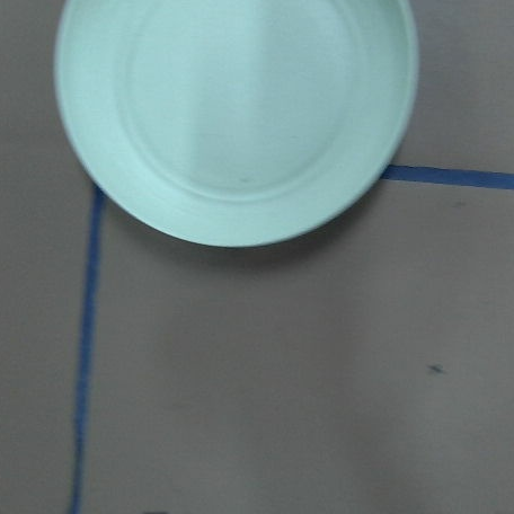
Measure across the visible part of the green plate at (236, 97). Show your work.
Actual size ≈ 22.5 cm
Opposite edges: (59, 109), (411, 109)
Apparent size = 411 − 59 = 352 px
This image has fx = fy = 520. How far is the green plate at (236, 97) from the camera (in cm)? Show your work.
Depth = focal length × actual size ÷ apparent size = 520 × 22.5 ÷ 352 = 33.2 cm
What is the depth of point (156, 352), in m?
0.362
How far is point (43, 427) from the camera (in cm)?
37.2
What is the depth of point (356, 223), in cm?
34.7
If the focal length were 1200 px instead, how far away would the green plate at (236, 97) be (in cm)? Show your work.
Depth = focal length × actual size ÷ apparent size = 1200 × 22.5 ÷ 352 = 76.7 cm
